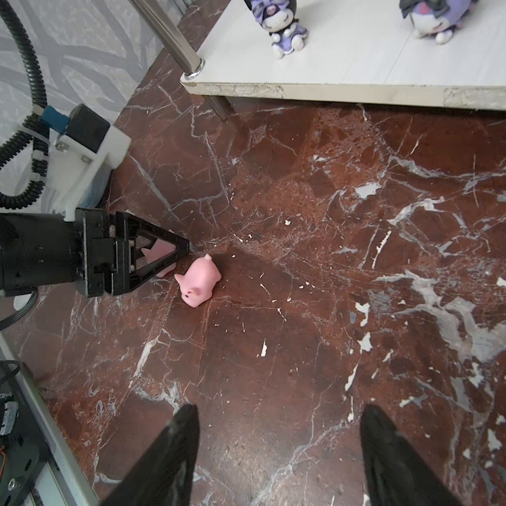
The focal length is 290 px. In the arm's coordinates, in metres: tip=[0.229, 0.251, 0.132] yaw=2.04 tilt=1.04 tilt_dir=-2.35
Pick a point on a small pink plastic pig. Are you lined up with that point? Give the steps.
Small pink plastic pig: pixel (197, 283)
Spot straight below the gripper: (358, 417)
Error right in the image ≈ -0.131 m
Error up in the image ≈ 0.107 m
Image right, in the arm's axes = (cos(yaw), sin(yaw)) = (cos(2.04), sin(2.04)) = (-0.452, 0.892)
Image up, in the arm's axes = (-sin(yaw), cos(yaw)) = (-0.892, -0.452)
Move = error right × image right + error up × image up = -0.131 × (-0.452, 0.892) + 0.107 × (-0.892, -0.452) = (-0.036, -0.165) m
New position = tip + move = (0.229, 0.251) + (-0.036, -0.165) = (0.193, 0.086) m
Distance to move = √((-0.036)² + (-0.165)²) = 0.169 m
Lined up (within 0.02 m)? 0.169 ≥ 0.02, so no
